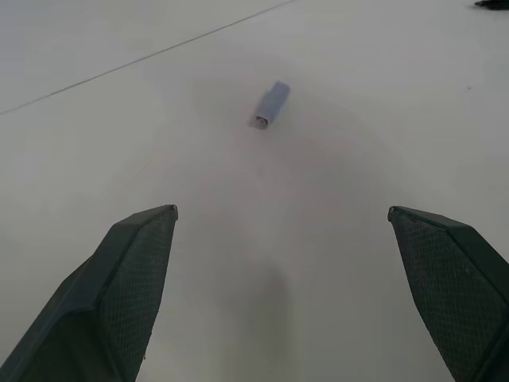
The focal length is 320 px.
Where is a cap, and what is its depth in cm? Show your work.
Pixel: (272, 105)
Edges: (262, 98), (280, 110)
Span in the image = √((280 - 262)² + (110 - 98)²) = 22 px
Physical span ≈ 1.4 cm
Depth = focal length · physical span / span in the image = 320 · 1.4 / 22 = 20.4 cm
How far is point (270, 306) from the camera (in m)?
0.14
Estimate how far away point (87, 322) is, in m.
0.06
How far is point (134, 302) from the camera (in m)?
0.07
